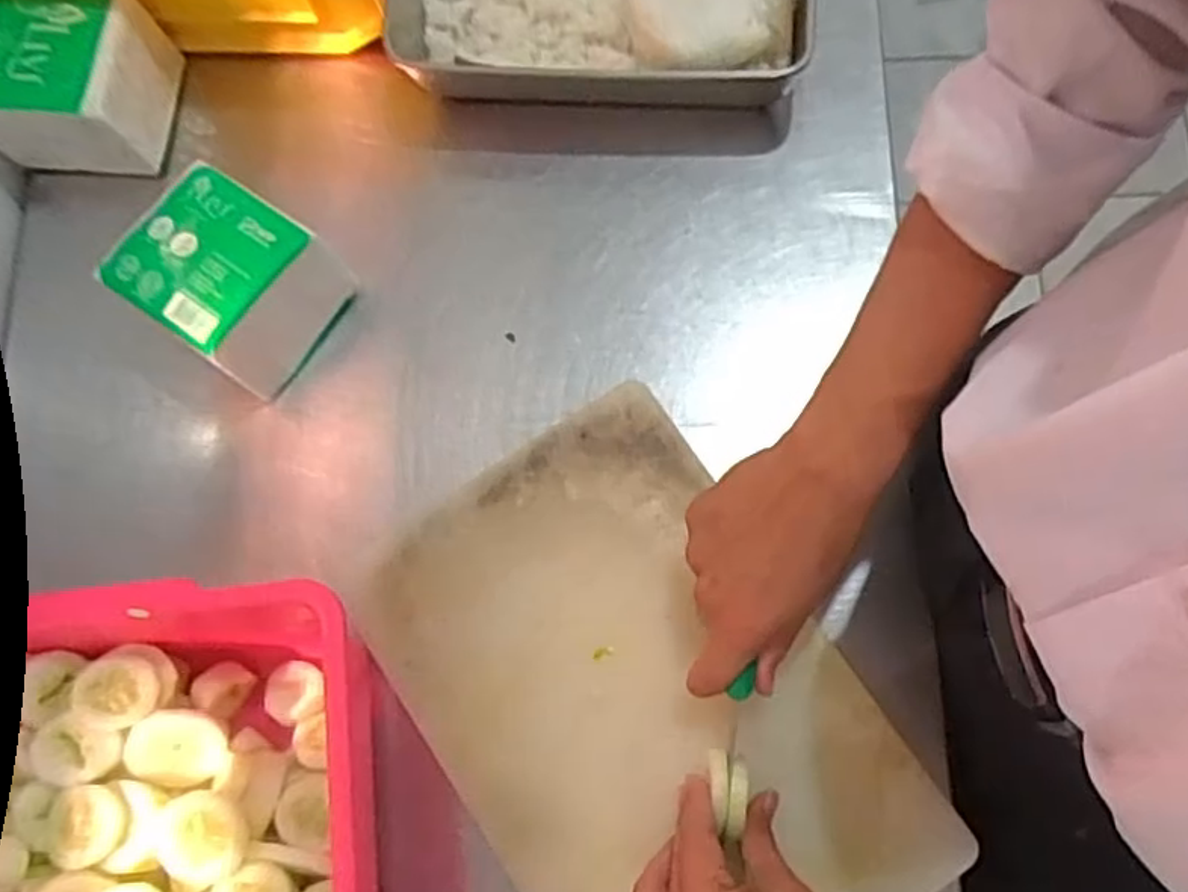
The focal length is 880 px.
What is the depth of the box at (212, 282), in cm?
55.8
